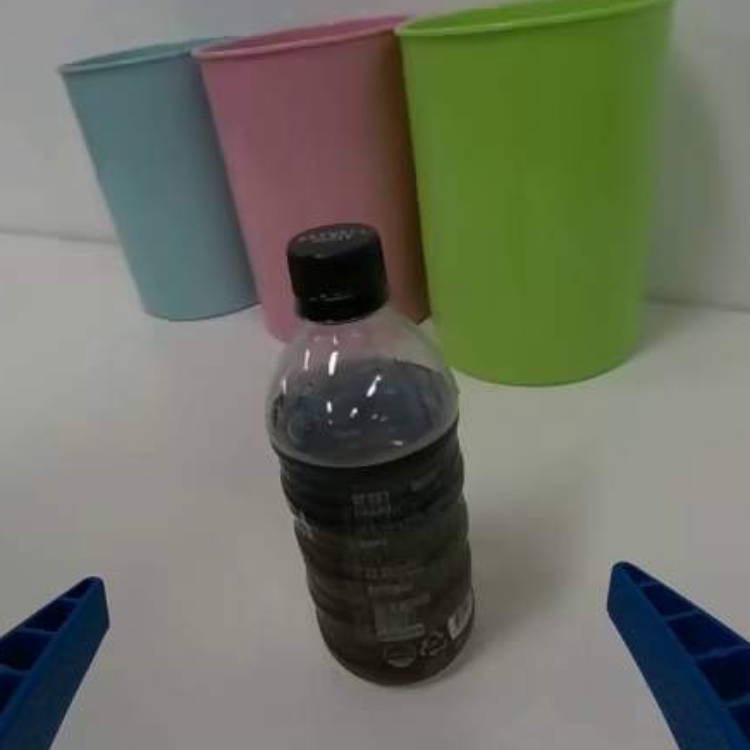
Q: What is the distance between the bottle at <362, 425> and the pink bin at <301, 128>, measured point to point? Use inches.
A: Close to 12.0 inches.
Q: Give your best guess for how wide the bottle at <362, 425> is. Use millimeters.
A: About 63 millimeters, judging by the image.
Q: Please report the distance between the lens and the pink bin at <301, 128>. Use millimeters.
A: 452 millimeters or so.
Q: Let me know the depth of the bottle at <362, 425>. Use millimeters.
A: 217 millimeters.
